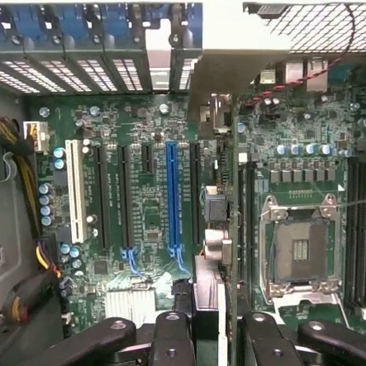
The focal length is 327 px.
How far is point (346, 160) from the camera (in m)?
0.29
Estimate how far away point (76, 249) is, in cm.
27.8
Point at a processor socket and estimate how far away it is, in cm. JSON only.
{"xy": [297, 247], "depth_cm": 29.9}
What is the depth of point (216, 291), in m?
0.12
